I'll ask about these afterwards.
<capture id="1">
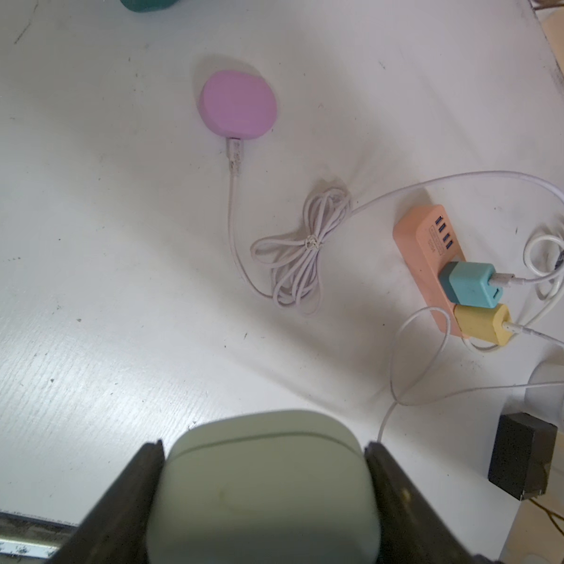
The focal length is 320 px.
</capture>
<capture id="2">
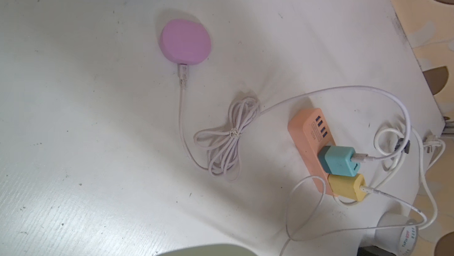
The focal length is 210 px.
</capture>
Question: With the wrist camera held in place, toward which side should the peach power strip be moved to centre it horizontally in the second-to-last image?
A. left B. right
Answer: A

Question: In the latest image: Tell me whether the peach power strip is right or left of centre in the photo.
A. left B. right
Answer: B

